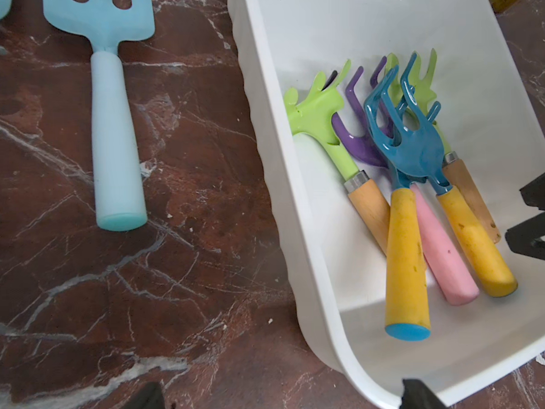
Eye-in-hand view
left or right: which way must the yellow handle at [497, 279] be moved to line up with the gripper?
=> left
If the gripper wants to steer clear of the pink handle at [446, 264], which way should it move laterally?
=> left
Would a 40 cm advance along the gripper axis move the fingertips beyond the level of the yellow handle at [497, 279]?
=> Yes.
